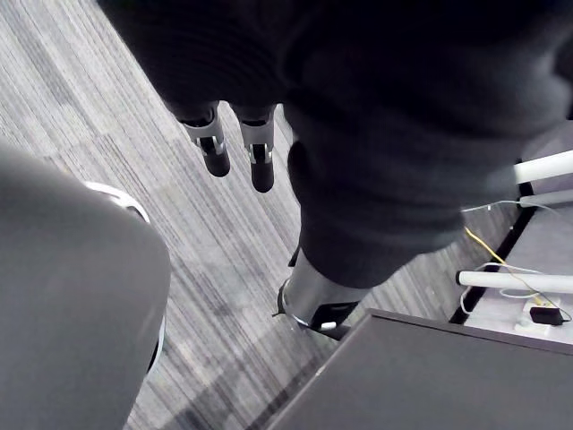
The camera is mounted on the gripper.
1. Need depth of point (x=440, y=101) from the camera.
2.1 in or so.
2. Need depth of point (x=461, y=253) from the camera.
42.3 in or so.
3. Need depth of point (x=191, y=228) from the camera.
24.4 in or so.
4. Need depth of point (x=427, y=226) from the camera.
3.5 in or so.
